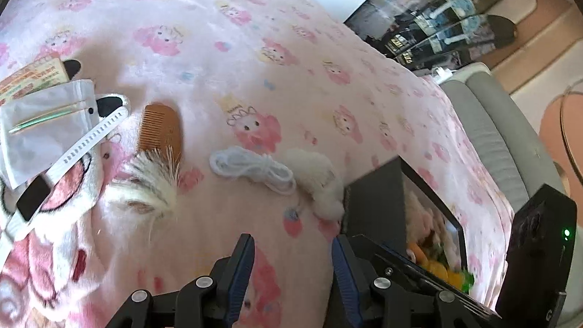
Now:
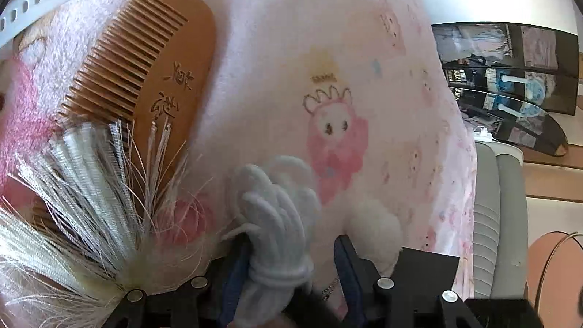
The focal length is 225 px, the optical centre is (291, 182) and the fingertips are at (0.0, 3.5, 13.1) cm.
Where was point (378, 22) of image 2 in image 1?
[262, 59]
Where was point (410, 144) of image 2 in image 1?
[331, 114]
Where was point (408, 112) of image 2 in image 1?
[316, 97]
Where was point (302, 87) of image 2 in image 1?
[223, 117]
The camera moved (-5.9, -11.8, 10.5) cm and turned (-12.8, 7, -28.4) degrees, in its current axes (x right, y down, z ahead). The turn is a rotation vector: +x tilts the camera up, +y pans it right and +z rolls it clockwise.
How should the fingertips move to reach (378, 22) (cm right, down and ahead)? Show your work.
Match in image 1: (262, 59)
Lens distortion: too large to triangulate
Depth by eye ~ 19.7 cm
Right of the camera ~ 10.2 cm
Down from the camera ~ -18.7 cm
Offset = (right, down, depth) - fingertips = (10.2, -18.7, 19.7) - (0.0, 3.5, 13.1) = (10.2, -22.2, 6.6) cm
Is that point where the fingertips would close? no
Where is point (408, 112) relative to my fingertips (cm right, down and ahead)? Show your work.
Match in image 1: (316, 97)
Lens distortion: too large to triangulate
Depth by eye ~ 26.4 cm
Right of the camera ~ 15.8 cm
Down from the camera ~ -9.5 cm
Offset = (right, down, depth) - fingertips = (15.8, -9.5, 26.4) - (0.0, 3.5, 13.1) = (15.8, -13.0, 13.3) cm
Is that point where the fingertips would close? no
